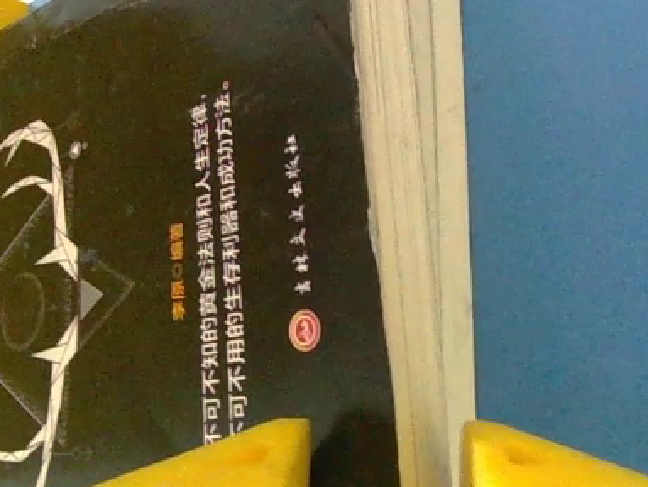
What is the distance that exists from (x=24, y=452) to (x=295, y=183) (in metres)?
0.09

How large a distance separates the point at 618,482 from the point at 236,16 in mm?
95

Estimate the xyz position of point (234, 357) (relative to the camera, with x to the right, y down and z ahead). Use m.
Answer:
(-0.014, 0.019, 0.111)

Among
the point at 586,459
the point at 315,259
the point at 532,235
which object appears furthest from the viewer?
the point at 532,235

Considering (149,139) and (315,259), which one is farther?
(149,139)

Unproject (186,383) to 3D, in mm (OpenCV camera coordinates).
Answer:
(-23, 24, 117)

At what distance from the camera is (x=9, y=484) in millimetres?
146

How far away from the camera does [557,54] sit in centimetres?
12.7

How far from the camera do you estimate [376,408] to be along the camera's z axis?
0.10 meters

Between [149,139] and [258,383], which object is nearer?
[258,383]

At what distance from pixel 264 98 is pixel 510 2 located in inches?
2.46

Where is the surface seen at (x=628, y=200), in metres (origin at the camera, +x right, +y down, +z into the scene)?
(0.055, -0.008, 0.114)

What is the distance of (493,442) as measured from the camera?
8.2cm

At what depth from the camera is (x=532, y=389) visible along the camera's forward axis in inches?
4.68

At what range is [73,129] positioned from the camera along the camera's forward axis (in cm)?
14.7

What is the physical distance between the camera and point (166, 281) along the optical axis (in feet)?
0.40

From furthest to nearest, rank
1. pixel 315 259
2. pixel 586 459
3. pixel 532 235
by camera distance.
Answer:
pixel 532 235 > pixel 315 259 > pixel 586 459

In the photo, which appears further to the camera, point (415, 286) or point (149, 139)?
point (149, 139)

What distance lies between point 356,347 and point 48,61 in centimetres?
10.5

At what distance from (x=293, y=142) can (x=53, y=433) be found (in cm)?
7.9

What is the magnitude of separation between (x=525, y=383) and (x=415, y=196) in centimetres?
4.1

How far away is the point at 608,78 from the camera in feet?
0.39

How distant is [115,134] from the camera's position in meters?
0.14
